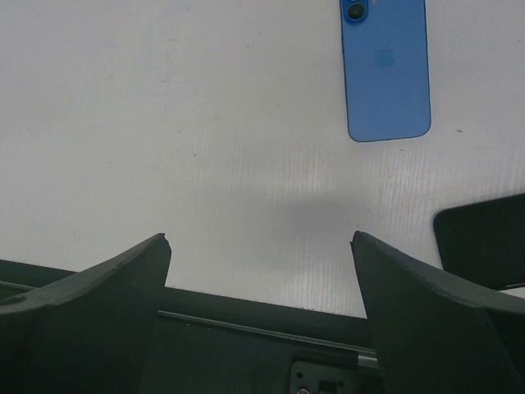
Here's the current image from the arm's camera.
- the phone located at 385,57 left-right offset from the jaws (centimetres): 11.0 to the right
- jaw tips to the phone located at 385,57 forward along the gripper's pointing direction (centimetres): 19.7
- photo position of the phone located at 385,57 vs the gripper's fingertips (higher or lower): higher
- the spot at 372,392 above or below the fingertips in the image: below
